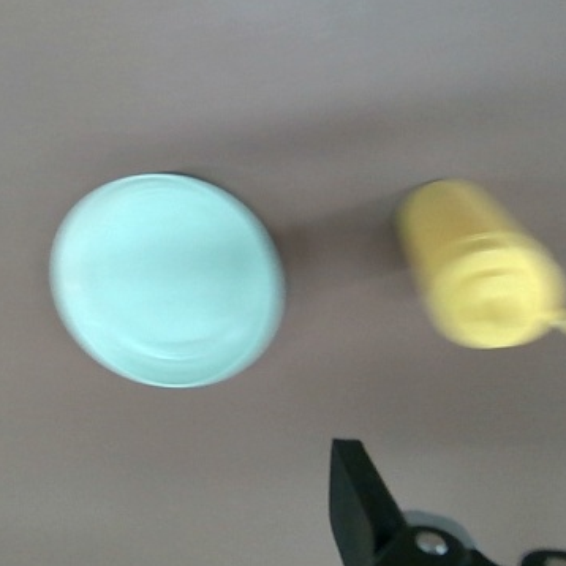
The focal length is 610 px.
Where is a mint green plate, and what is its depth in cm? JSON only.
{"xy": [166, 277], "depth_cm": 54.9}
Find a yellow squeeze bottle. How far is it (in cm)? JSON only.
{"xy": [494, 288], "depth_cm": 32.8}
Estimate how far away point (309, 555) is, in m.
0.619
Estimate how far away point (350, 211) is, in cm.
50.4
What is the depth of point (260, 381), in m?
0.570
